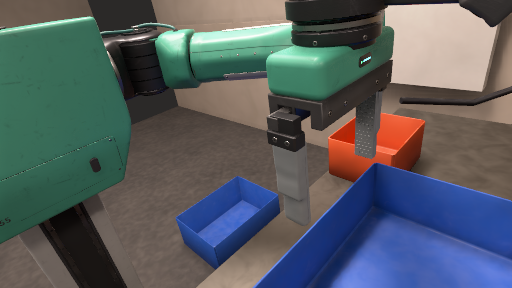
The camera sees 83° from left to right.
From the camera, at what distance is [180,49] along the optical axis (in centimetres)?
53.3

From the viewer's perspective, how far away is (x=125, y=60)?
0.550m

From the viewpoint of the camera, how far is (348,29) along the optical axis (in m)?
0.186

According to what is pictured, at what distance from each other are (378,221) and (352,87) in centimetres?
54.3

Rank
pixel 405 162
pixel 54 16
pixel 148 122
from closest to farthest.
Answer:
pixel 405 162, pixel 148 122, pixel 54 16

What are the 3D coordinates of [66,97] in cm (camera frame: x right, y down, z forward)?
(-29.6, -7.3, 45.3)

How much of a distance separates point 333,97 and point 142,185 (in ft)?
8.441

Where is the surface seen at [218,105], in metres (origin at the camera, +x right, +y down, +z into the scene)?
(-0.460, -0.472, 3.560)

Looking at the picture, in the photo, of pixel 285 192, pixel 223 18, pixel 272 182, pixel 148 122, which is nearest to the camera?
pixel 285 192

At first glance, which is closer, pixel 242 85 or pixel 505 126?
pixel 505 126

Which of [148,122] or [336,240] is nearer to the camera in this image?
[336,240]

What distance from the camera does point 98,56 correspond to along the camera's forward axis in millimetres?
471

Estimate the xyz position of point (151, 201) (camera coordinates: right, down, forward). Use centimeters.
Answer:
(-82.5, 45.4, 229.1)

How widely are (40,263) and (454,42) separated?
78.12 inches

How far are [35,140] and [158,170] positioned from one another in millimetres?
2351

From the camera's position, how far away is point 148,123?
150.40 inches

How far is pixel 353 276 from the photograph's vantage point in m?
0.547

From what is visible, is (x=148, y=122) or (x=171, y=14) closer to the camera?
(x=171, y=14)

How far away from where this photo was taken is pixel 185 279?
1608 mm

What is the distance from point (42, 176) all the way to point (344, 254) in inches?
22.14

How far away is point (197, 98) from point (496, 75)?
3.074 m

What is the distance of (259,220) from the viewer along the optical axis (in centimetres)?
172.0

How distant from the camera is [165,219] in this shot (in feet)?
6.814
